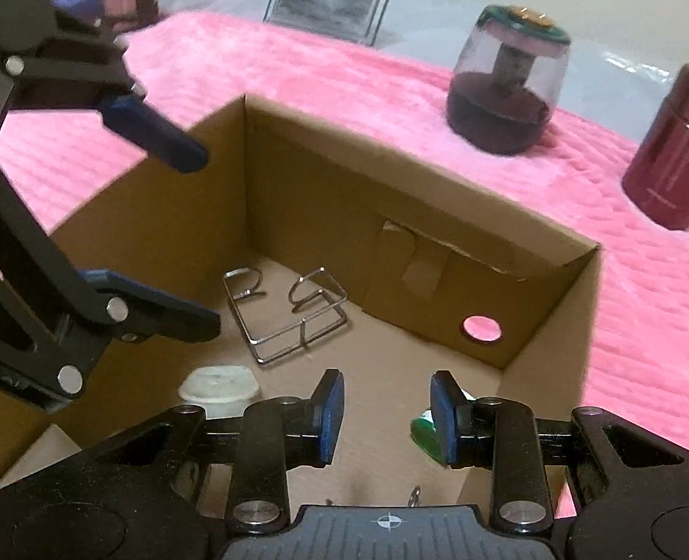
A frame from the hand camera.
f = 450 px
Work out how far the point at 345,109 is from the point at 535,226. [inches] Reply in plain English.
Straight line: 13.7 inches.
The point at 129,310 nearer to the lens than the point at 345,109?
Yes.
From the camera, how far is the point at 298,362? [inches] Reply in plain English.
Maybe 11.2 inches.
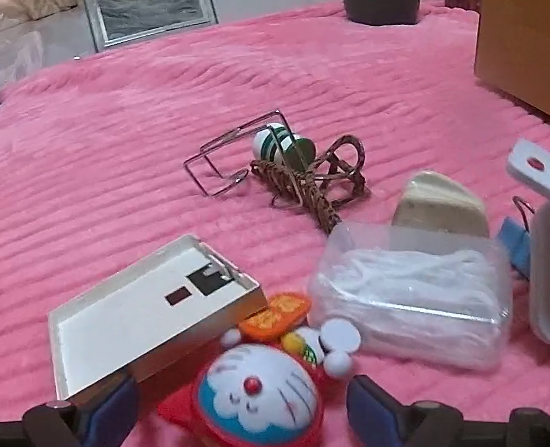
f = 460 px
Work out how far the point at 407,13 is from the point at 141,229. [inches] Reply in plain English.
Straight line: 23.1 inches.
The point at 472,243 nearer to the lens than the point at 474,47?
Yes.
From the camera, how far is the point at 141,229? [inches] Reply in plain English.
Maybe 10.6 inches.
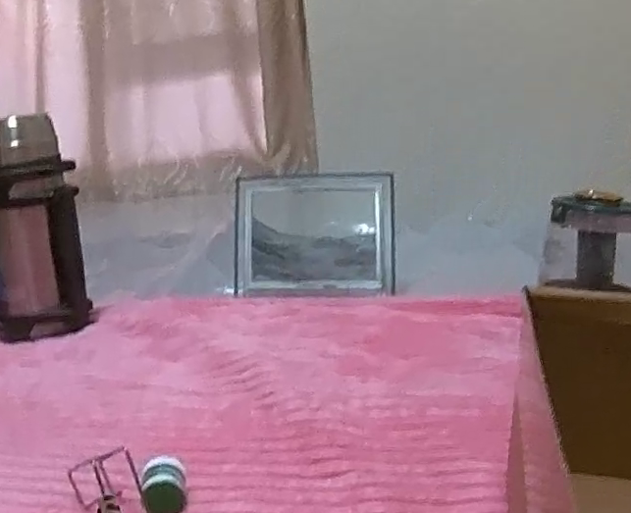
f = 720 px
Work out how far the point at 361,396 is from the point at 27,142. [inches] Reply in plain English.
Straight line: 20.4 inches.
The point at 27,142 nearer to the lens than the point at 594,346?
No.
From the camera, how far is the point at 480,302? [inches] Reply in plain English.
Maybe 34.9 inches.
